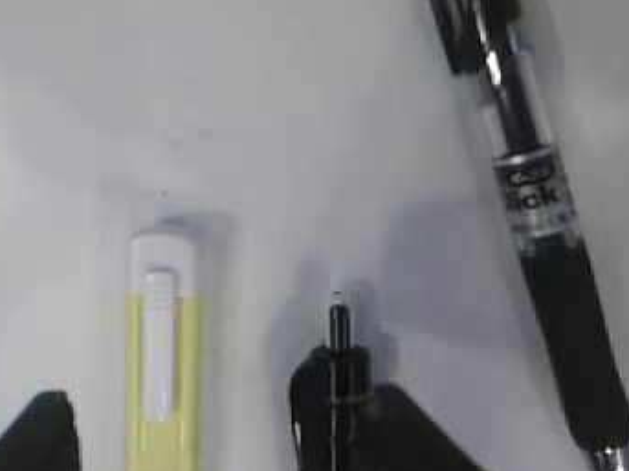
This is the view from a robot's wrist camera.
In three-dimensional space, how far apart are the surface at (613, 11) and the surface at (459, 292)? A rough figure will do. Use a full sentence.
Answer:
In the real scene, the surface at (613, 11) and the surface at (459, 292) are separated by 2 inches, point to point.
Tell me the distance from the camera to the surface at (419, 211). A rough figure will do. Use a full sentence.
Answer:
From where the picture was taken, the surface at (419, 211) is about 7 inches away.
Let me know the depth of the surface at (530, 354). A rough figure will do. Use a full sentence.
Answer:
In this image, the depth of the surface at (530, 354) is roughly 7 inches.
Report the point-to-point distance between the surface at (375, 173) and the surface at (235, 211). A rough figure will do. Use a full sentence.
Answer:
As the crow flies, the surface at (375, 173) to the surface at (235, 211) is 1 inch.
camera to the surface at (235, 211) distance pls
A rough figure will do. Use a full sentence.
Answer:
Measured from the camera, the surface at (235, 211) is 7 inches away.
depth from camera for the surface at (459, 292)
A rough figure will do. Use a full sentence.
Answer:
The estimated depth of the surface at (459, 292) from the camera is 7 inches.
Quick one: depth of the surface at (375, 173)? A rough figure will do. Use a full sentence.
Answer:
Judging by eye, the surface at (375, 173) is 7 inches from the camera.
